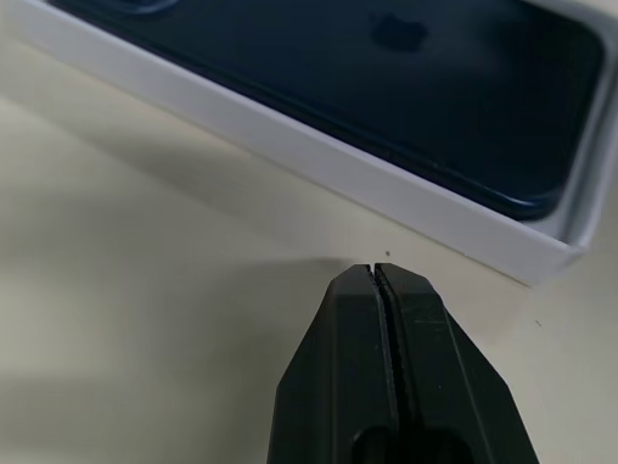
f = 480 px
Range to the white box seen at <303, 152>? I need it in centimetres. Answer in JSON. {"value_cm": 11.8}
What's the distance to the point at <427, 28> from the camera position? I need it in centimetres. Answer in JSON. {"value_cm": 13.0}
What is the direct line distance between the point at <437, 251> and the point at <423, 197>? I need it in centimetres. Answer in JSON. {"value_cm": 1.7}
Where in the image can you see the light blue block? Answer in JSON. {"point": null}
